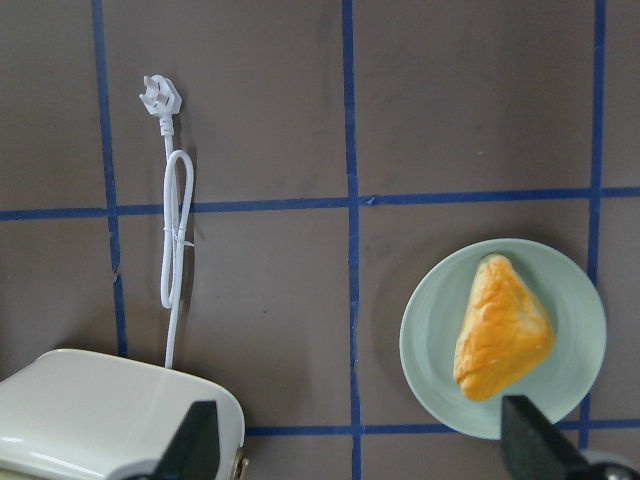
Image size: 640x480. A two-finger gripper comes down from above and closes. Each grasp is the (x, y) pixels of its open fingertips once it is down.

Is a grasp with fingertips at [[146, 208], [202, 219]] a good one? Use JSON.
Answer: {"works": true}

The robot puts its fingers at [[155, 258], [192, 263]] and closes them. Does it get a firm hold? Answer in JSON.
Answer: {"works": true}

